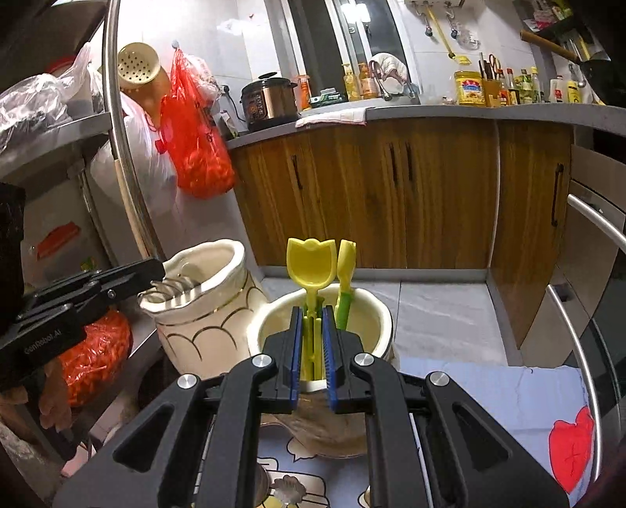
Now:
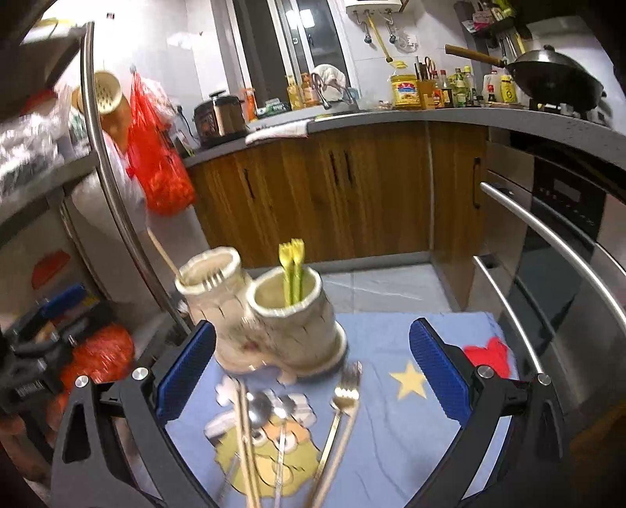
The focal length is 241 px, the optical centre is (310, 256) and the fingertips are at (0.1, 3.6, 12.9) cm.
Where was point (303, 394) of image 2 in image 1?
[321, 480]
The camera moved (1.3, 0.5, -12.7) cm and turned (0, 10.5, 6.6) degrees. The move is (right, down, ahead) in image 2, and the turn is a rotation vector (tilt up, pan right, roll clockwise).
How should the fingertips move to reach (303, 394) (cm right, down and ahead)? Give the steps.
Match in image 1: (321, 480)
Lens distortion: too large to triangulate
Estimated depth ≈ 25.5 cm
Right of the camera ≈ -0.8 cm
Down from the camera ≈ 16.6 cm
From the fingertips = (right, down, depth) - fingertips = (-0.8, 16.6, 25.5) - (0.1, 3.6, 12.9) = (-0.9, 13.0, 12.6) cm
If I closed now, would that point be between the fingertips? no
